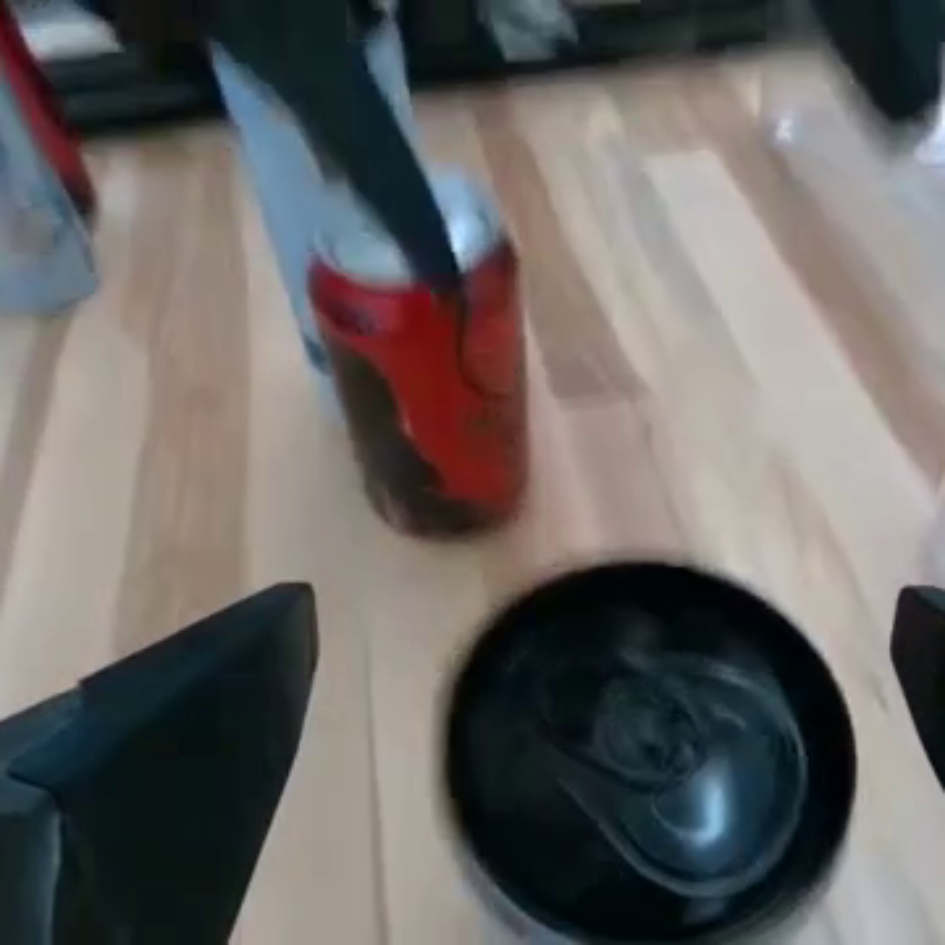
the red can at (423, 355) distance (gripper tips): 155 mm
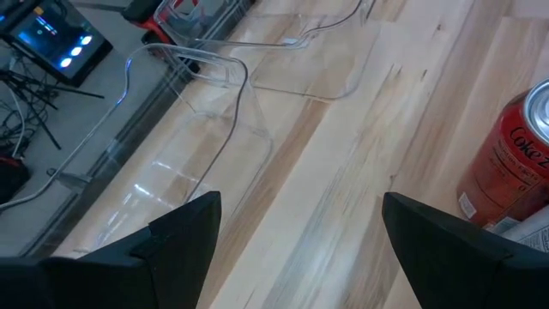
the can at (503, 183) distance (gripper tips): 137 mm
